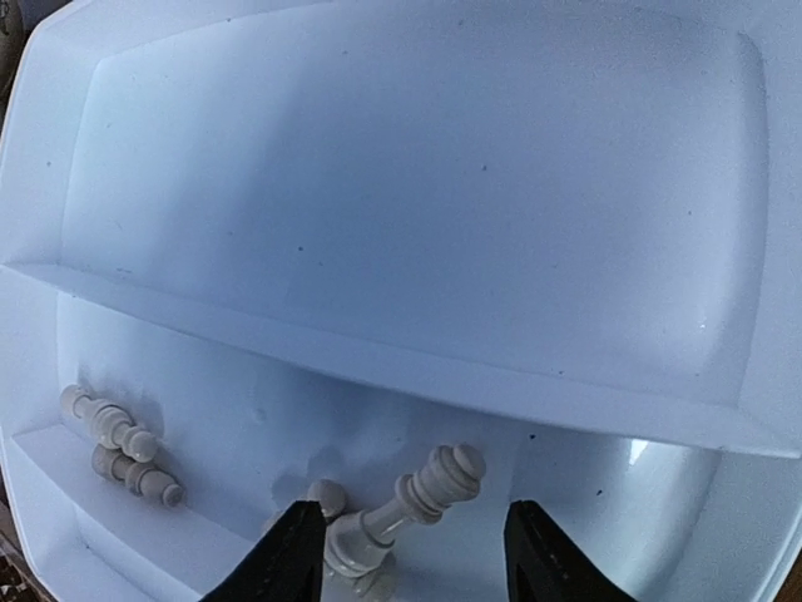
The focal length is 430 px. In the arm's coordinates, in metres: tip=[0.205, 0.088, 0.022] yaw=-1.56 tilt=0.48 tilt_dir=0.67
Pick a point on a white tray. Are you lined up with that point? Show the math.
White tray: at (414, 188)
Spot straight below the gripper: (414, 524)
Gap right in the image ≈ -0.003 m
Gap up in the image ≈ 0.080 m
Image right, in the arm's axes = (cos(yaw), sin(yaw)) = (cos(-1.56), sin(-1.56)) = (0.011, -1.000)
Image up, in the arm's axes = (-sin(yaw), cos(yaw)) = (1.000, 0.011)
Move = gap right × image right + gap up × image up = -0.003 × (0.011, -1.000) + 0.080 × (1.000, 0.011) = (0.080, 0.004) m
Goal = tip + move = (0.205, 0.088) + (0.080, 0.004) = (0.285, 0.092) m
Distance to move = √(0.080² + 0.004²) = 0.080 m
Lined up (within 0.02 m)? 0.080 ≥ 0.02, so no
